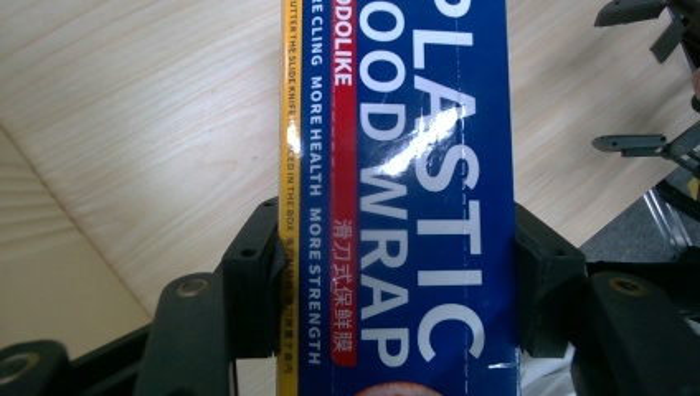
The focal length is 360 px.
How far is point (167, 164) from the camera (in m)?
0.249
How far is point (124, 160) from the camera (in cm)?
24.2
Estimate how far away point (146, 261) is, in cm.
24.9
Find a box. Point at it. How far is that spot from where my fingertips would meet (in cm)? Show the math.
Where the fingertips would meet: pixel (380, 221), depth ≈ 11.4 cm
Box: pixel (397, 210), depth ≈ 8.2 cm
Forward = object depth - fingertip depth = 8.2 - 11.4 = -3.2 cm
Right of the fingertips ≈ 0.1 cm
Down from the fingertips ≈ -0.5 cm
Distance = sqrt(forward^2 + right^2 + down^2) = sqrt((-3.2)^2 + 0.1^2 + (-0.5)^2) = 3.2 cm
